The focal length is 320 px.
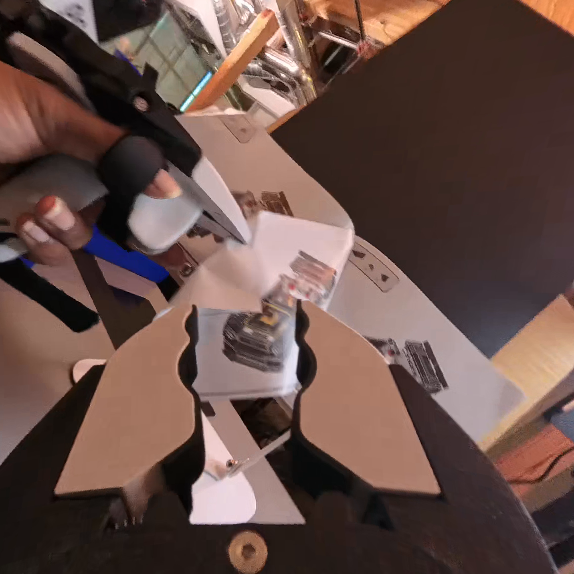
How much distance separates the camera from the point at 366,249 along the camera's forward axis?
0.956 ft

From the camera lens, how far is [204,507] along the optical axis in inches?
11.20

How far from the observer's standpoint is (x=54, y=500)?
0.051 metres

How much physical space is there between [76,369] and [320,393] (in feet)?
1.015

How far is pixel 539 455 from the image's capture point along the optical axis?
199.6cm

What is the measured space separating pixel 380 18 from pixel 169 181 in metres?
4.385

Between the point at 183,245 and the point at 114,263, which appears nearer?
the point at 183,245

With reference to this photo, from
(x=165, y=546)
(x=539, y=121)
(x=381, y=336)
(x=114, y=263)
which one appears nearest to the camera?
(x=165, y=546)

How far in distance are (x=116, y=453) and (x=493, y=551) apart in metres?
0.070

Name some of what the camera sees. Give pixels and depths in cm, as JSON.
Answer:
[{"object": "booklet", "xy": [250, 357], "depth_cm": 18.1}, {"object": "large black board", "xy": [467, 149], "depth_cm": 33.9}]

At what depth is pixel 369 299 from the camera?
0.277 metres

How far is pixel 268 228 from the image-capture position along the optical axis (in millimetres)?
225

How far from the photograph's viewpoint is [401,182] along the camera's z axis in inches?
12.67

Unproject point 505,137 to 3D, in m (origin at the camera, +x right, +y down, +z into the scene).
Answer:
(0.197, -0.133, 0.345)

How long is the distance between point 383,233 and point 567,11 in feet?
11.725

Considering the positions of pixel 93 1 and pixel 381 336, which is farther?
pixel 381 336

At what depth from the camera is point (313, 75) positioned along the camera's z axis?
4.523 metres

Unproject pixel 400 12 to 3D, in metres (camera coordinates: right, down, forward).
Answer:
(1.028, -2.551, 3.575)
